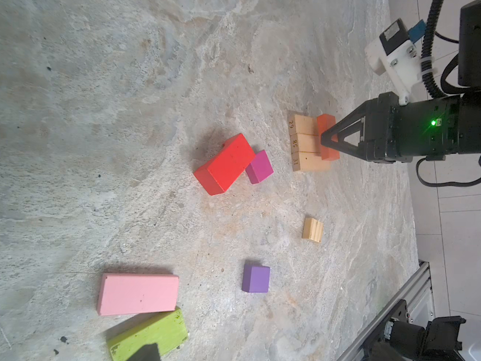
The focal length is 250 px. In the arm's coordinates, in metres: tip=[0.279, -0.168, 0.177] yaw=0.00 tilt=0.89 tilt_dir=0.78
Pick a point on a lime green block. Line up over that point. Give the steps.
Lime green block: at (163, 330)
Where the gripper would land: (142, 296)
Error right in the picture ≈ 0.019 m
Error up in the picture ≈ -0.030 m
Picture right, in the arm's axes = (cos(yaw), sin(yaw)) = (cos(0.00), sin(0.00)) = (1.000, 0.000)
Picture up, in the arm's axes = (-sin(yaw), cos(yaw)) = (0.000, 1.000)
Move = error right × picture right + error up × picture up = 0.019 × (1.000, 0.000) + (-0.030) × (0.000, 1.000) = (0.019, -0.030) m
Target = tip + move = (0.279, -0.168) + (0.019, -0.030) = (0.298, -0.198) m
Length of the move = √(0.019² + (-0.030)²) = 0.036 m
Already lined up (within 0.02 m)? 0.036 ≥ 0.02, so no
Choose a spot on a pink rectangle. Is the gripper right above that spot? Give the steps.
Pink rectangle: at (131, 293)
Where the gripper would land: (142, 296)
Error right in the picture ≈ -0.009 m
Error up in the picture ≈ 0.004 m
Picture right, in the arm's axes = (cos(yaw), sin(yaw)) = (cos(0.00), sin(0.00)) = (1.000, 0.000)
Picture up, in the arm's axes = (-sin(yaw), cos(yaw)) = (0.000, 1.000)
Move = error right × picture right + error up × picture up = -0.009 × (1.000, 0.000) + 0.004 × (0.000, 1.000) = (-0.009, 0.004) m
Target = tip + move = (0.279, -0.168) + (-0.009, 0.004) = (0.270, -0.164) m
Length of the move = √((-0.009)² + 0.004²) = 0.010 m
Lined up (within 0.02 m)? 0.010 < 0.02, so yes
